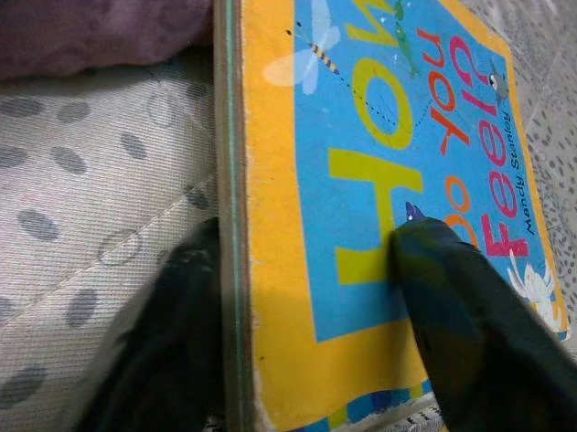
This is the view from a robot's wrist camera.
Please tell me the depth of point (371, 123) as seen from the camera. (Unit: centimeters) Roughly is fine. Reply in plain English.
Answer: It's about 11 cm away.
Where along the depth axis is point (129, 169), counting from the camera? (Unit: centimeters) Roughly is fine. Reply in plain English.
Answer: About 9 cm from the camera.
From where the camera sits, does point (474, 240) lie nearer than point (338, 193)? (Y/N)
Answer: N
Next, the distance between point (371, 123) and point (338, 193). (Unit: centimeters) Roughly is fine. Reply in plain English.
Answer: About 3 cm apart.
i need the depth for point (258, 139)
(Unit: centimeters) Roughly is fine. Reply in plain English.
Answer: 8 cm, roughly.
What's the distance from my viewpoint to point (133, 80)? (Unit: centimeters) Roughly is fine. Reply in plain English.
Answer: Maybe 9 cm.
